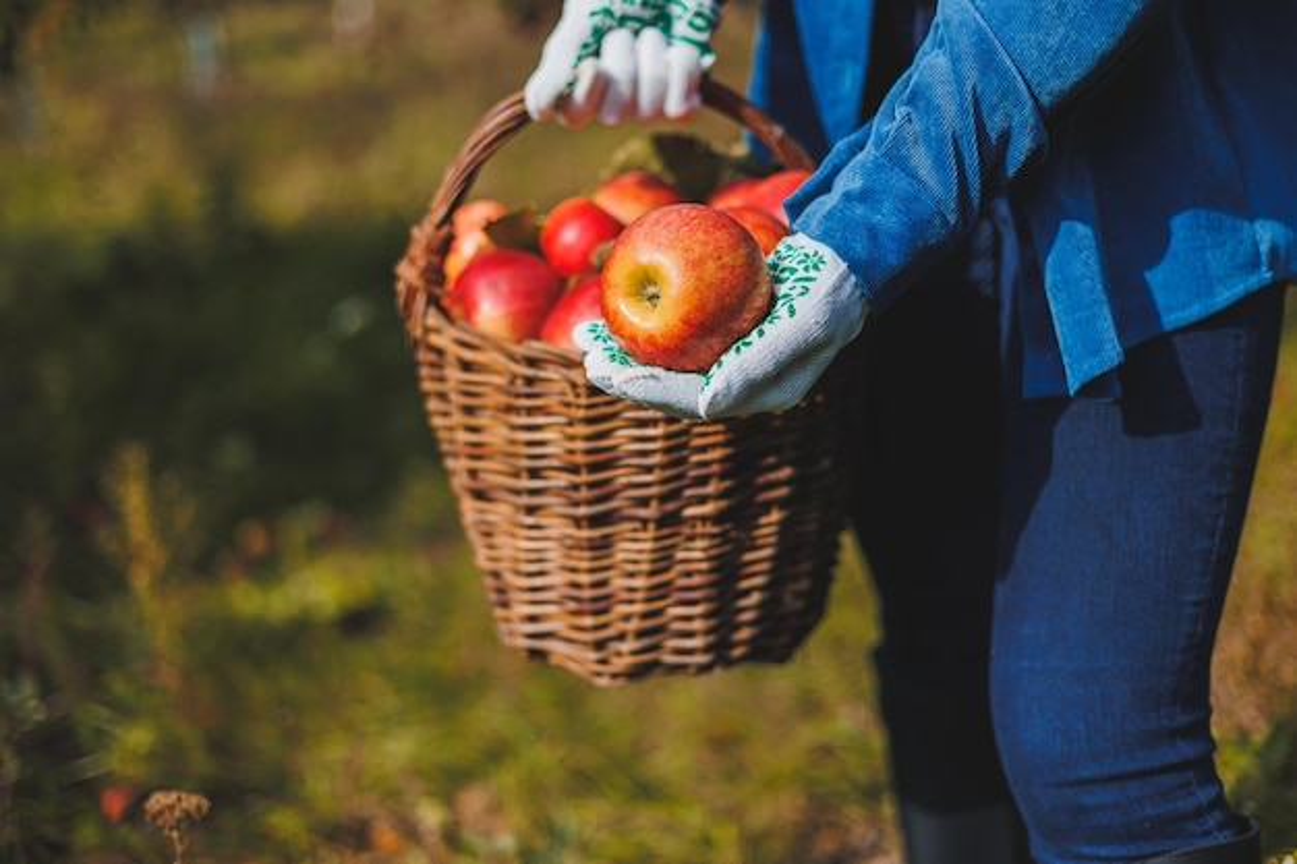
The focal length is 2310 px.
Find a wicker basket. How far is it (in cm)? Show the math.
Position in the image: (624, 479)
Edges: (413, 231), (782, 661)
Apparent size = √((782 − 413)² + (661 − 231)²) = 567 px
Actual size ≈ 35.6 cm
Distance = focal length × actual size / apparent size = 2310 × 35.6 / 567 = 145.0 cm
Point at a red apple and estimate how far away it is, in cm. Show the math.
Position in the image: (684, 286)
Edges: (618, 340), (748, 233)
Apparent size = √((748 − 618)² + (340 − 233)²) = 168 px
Actual size ≈ 9.2 cm
Distance = focal length × actual size / apparent size = 2310 × 9.2 / 168 = 126.5 cm
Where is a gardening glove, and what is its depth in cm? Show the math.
Position in the image: (755, 357)
Edges: (612, 394), (865, 297)
Apparent size = √((865 − 612)² + (394 − 297)²) = 271 px
Actual size ≈ 14.4 cm
Distance = focal length × actual size / apparent size = 2310 × 14.4 / 271 = 122.7 cm
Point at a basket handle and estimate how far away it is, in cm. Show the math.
Position in the image: (510, 127)
Edges: (415, 231), (755, 106)
Apparent size = √((755 − 415)² + (231 − 106)²) = 362 px
Actual size ≈ 22.7 cm
Distance = focal length × actual size / apparent size = 2310 × 22.7 / 362 = 144.9 cm
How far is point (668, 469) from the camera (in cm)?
140.1
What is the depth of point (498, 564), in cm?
150.6
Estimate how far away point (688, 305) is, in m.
1.233
